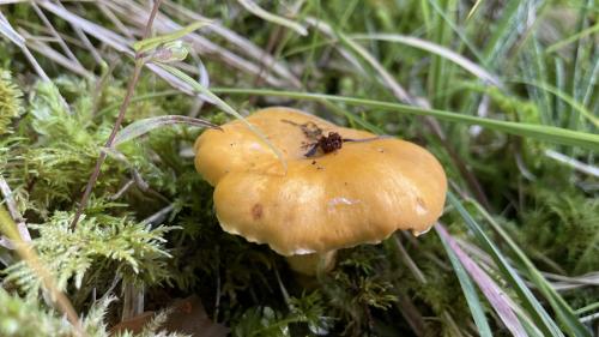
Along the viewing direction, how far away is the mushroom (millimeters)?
I'd say 177 mm.
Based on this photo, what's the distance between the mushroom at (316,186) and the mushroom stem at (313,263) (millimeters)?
That's roughly 32 mm.
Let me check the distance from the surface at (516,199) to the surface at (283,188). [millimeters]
About 102 mm apart.
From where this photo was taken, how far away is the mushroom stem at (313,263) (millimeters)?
Maybe 201 mm.
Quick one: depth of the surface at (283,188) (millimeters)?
The camera is 175 mm from the surface at (283,188).
